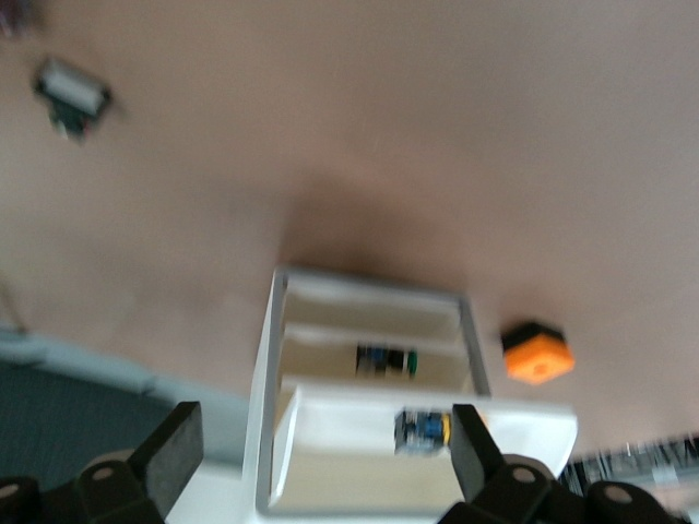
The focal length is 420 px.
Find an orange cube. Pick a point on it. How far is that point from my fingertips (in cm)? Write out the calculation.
Where the fingertips would meet: at (326, 426), depth ≈ 16.4 cm
Orange cube: at (537, 352), depth ≈ 65.4 cm
Ahead = object depth - fingertip depth = 65.4 - 16.4 = 49.0 cm
Right of the fingertips ≈ 29.7 cm
Down from the fingertips ≈ 7.0 cm
Distance = √(ahead² + right² + down²) = √(49.0² + 29.7² + 7.0²) = 57.7 cm
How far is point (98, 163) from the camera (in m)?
0.43
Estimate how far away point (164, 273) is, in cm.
58.2
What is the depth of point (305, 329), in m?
0.52
